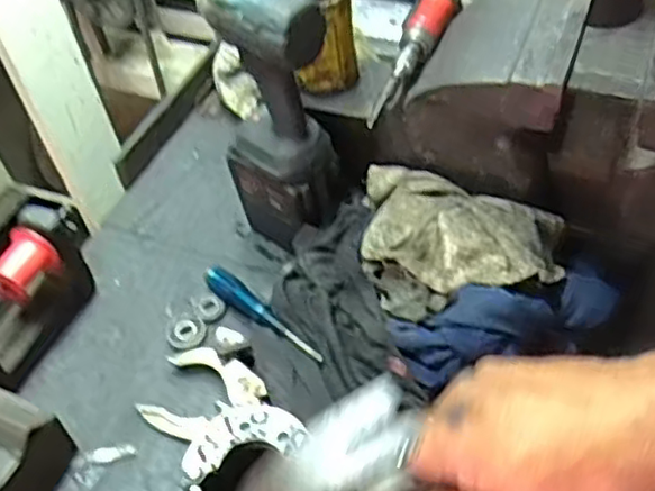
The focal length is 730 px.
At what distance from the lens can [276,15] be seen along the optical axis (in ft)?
1.984

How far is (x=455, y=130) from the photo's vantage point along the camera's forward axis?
714 millimetres

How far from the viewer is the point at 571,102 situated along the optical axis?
0.714m

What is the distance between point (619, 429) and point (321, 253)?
1.582ft

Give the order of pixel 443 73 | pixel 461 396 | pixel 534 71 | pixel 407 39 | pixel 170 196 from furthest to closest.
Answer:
pixel 170 196 → pixel 407 39 → pixel 443 73 → pixel 534 71 → pixel 461 396

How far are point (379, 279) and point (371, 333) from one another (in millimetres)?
56

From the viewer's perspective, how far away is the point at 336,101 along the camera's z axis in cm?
81.2

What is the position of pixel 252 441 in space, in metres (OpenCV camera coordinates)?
(-0.060, 0.158, 0.592)

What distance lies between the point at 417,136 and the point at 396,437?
49.1cm

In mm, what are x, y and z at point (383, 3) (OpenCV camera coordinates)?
(89, -378, 1135)

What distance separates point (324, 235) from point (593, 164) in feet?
0.940

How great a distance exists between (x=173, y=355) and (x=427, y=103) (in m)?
0.370

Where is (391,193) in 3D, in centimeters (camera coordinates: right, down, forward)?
(6.8, -5.4, 75.9)

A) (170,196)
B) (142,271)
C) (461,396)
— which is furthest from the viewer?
(170,196)

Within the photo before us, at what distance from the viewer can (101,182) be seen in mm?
1050

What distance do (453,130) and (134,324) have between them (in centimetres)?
40.5

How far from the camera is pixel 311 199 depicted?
770 mm

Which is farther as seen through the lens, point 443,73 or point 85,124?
point 85,124

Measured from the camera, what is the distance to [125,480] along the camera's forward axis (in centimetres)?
70.2

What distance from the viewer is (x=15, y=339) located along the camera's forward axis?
0.767 metres

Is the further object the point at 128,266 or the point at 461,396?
the point at 128,266

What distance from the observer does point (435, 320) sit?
2.262ft
